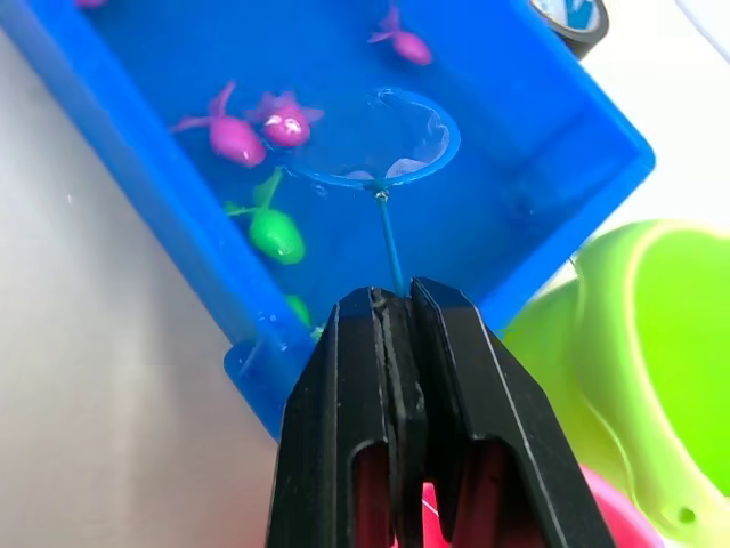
| true distance the spot at x=40, y=120 to the spot at x=567, y=335 (cm) | 22.9 |
| measured depth of the spot at x=98, y=161 (cm) | 18.8 |
| farther from camera (the spot at x=706, y=22 vs the spot at x=567, y=335) | spot at x=706, y=22 |
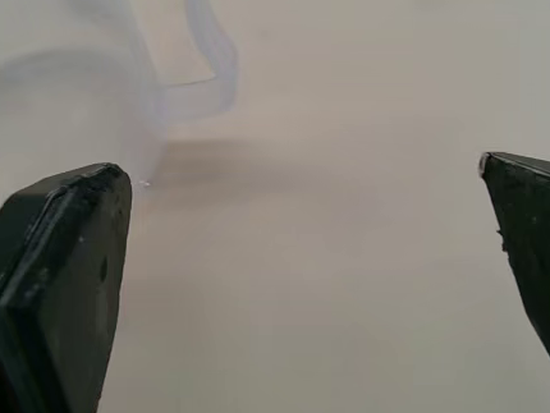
| true distance the spot at x=30, y=407 to the spot at x=151, y=136 (cm) | 11.4 |
| measured depth of the spot at x=151, y=136 (cm) | 16.4 |
| farther from camera (the spot at x=86, y=244 vs the spot at x=248, y=151) | spot at x=248, y=151 |
